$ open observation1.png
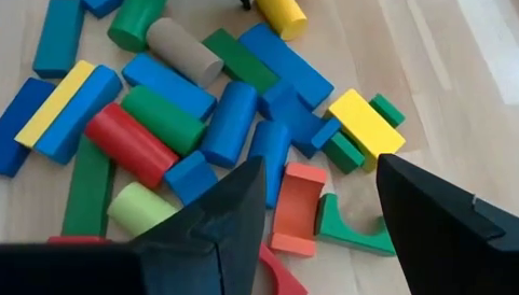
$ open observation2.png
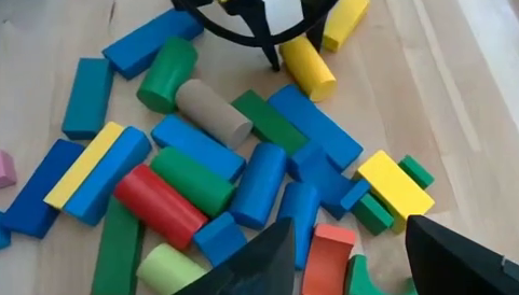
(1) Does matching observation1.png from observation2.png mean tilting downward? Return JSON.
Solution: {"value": "yes"}
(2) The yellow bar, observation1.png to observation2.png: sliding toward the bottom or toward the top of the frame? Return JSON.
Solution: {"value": "toward the bottom"}
